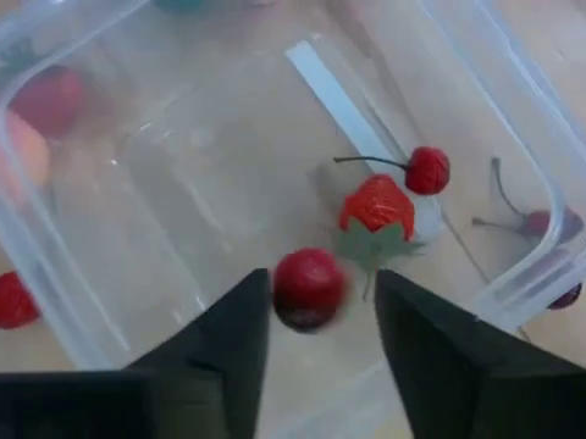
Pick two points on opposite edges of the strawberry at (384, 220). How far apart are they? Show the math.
Physical size: about 3.9 cm
Edge pixels: (347, 256), (408, 199)
Size in the image = sqrt((408 - 347)^2 + (256 - 199)^2) = 83 px
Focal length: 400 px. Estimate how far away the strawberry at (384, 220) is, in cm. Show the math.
Distance from the camera = focal length * physical size / size in the image = 400 * 3.9 / 83 = 18.8 cm
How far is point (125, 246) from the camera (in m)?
0.194
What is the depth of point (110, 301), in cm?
19.2
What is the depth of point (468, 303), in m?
0.204
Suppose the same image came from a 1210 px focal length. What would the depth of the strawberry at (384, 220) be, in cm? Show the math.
Distance from the camera = focal length * physical size / size in the image = 1210 * 3.9 / 83 = 56.9 cm
